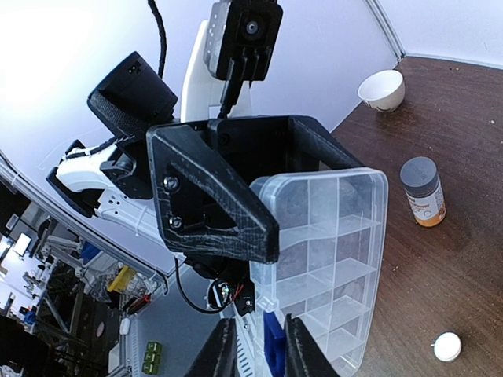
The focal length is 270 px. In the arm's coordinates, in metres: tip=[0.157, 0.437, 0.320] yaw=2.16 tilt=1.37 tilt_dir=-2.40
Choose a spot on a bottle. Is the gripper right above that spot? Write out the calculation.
Bottle: at (420, 177)
Going straight down, the gripper lands at: (337, 357)
Gap right in the picture ≈ 0.115 m
Gap up in the picture ≈ 0.201 m
Picture right, in the arm's axes = (cos(yaw), sin(yaw)) = (cos(2.16), sin(2.16)) = (-0.556, 0.831)
Picture up, in the arm's axes = (-sin(yaw), cos(yaw)) = (-0.831, -0.556)
Move = gap right × picture right + gap up × picture up = 0.115 × (-0.556, 0.831) + 0.201 × (-0.831, -0.556) = (-0.231, -0.016) m
Target = tip + move = (0.157, 0.437) + (-0.231, -0.016) = (-0.074, 0.421) m
Distance to move = √((-0.231)² + (-0.016)²) = 0.232 m
Lined up (within 0.02 m)? 0.232 ≥ 0.02, so no
